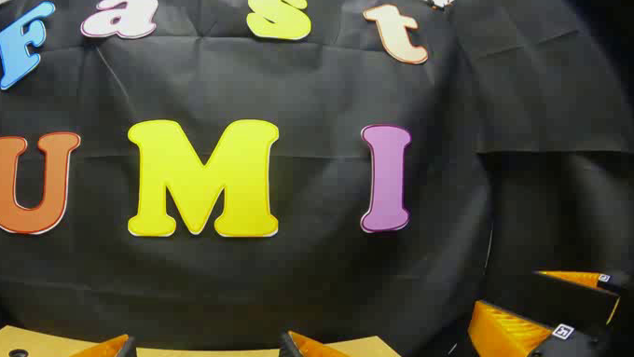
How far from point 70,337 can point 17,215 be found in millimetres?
392

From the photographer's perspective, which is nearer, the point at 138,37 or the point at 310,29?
the point at 138,37

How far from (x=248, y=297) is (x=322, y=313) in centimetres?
19.6

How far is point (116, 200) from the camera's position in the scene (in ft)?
1.750

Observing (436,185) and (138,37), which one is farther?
(436,185)

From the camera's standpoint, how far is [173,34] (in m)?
0.601

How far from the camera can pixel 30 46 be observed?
47.2cm

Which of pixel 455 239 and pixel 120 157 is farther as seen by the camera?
pixel 455 239

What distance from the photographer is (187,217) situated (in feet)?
1.885

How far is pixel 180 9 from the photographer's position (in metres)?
0.611

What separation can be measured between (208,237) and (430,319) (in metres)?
0.683

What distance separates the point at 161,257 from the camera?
0.548m

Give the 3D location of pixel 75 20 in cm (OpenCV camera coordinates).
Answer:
(-59.8, -55.7, 52.5)

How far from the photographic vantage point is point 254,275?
61.3 cm

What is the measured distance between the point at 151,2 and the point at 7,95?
0.501 meters

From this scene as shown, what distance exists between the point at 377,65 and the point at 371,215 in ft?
1.476

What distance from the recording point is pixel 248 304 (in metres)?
0.604

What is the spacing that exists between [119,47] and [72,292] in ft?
2.312

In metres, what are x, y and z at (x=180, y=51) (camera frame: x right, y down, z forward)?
(-0.292, -0.356, 0.602)

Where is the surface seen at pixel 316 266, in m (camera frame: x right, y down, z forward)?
(0.006, 0.226, 0.665)

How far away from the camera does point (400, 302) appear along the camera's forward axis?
747 millimetres
